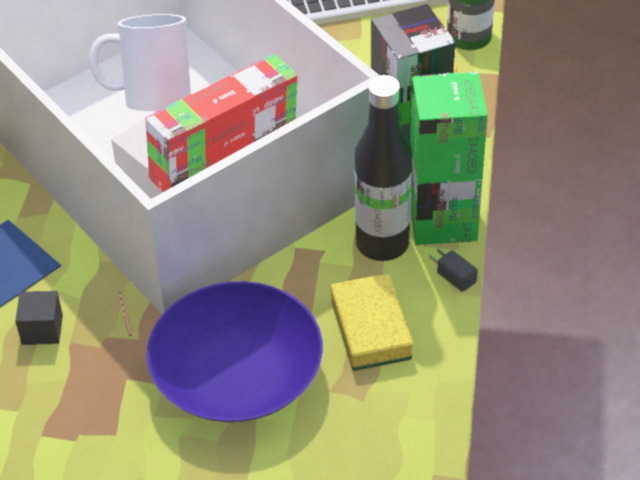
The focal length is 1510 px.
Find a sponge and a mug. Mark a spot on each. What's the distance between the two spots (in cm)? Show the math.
Sponge: at (371, 322), depth ≈ 156.4 cm
Mug: at (148, 61), depth ≈ 168.4 cm
Offset in the image plane ≈ 37.5 cm
Depth offset = 168.4 - 156.4 = 12.0 cm
Straight-line distance = sqrt(offset in the image plane^2 + depth offset^2) = sqrt(37.5^2 + 12.0^2) = 39.4 cm
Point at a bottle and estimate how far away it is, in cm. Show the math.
Pixel: (383, 177)
Edge pixels: (355, 168), (411, 168)
Apparent size = 411 - 355 = 56 px
Real size ≈ 5.8 cm
Depth = focal length * real size / apparent size = 1510 * 5.8 / 56 = 156.4 cm
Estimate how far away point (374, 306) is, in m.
1.578
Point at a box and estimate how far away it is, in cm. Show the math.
Pixel: (219, 121)
Edge pixels: (148, 158), (297, 76)
Apparent size = sqrt((297 - 148)^2 + (158 - 76)^2) = 170 px
Real size ≈ 18.2 cm
Depth = focal length * real size / apparent size = 1510 * 18.2 / 170 = 161.7 cm
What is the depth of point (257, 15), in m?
1.751
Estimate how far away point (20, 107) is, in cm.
166.6
